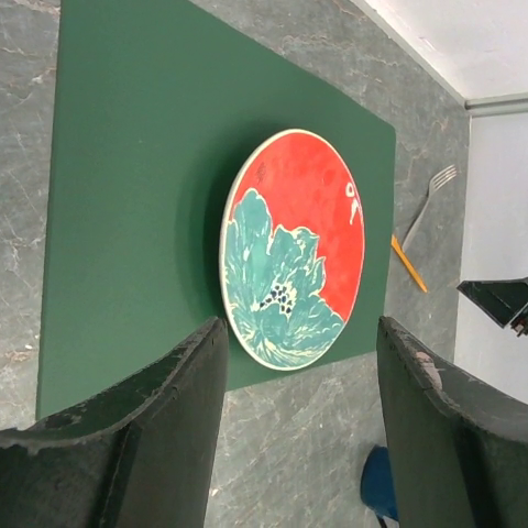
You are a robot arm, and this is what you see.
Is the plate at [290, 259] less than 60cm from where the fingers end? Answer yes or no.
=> Yes.
